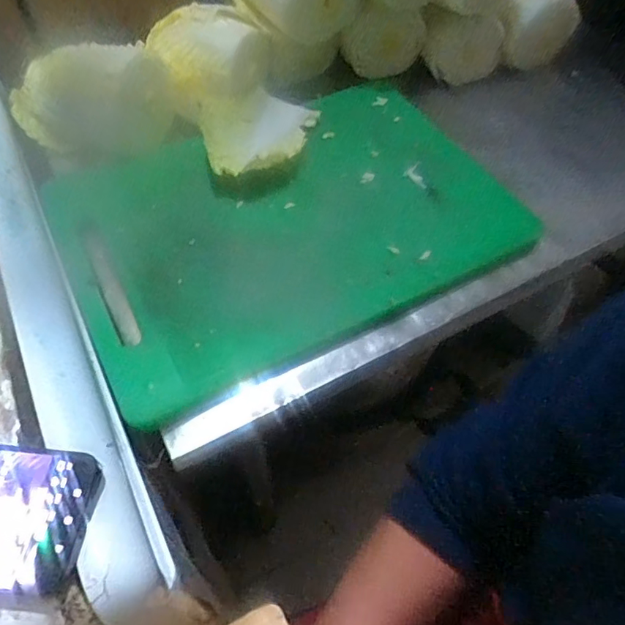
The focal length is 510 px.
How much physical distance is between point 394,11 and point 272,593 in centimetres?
70.7

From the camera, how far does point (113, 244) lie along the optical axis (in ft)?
1.665

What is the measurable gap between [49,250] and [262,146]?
283 mm

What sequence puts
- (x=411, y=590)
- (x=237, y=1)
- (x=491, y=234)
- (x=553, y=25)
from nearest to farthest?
(x=411, y=590), (x=491, y=234), (x=237, y=1), (x=553, y=25)

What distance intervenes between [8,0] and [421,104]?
531 millimetres

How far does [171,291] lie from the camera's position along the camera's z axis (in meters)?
0.482

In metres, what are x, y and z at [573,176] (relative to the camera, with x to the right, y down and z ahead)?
(0.320, -0.166, 0.625)

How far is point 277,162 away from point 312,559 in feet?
1.506

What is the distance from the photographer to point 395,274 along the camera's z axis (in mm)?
500

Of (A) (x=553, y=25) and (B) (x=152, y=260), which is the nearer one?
(B) (x=152, y=260)

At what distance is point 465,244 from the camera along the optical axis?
1.729ft

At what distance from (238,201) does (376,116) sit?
21.5cm

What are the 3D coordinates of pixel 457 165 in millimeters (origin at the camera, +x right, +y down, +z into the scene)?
(174, -176, 609)

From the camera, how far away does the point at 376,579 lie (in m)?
0.422

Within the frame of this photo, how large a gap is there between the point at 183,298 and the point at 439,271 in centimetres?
25.1

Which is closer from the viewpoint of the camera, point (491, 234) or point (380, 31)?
point (491, 234)

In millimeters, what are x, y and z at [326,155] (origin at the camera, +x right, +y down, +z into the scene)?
(16, -177, 576)

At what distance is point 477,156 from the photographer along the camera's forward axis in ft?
2.054

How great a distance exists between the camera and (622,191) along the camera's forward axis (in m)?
0.632

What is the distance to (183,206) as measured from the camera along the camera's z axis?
0.530 metres

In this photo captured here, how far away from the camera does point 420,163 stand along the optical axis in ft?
1.909

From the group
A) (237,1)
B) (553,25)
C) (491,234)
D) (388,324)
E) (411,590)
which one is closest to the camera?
(411,590)

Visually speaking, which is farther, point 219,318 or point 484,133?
point 484,133
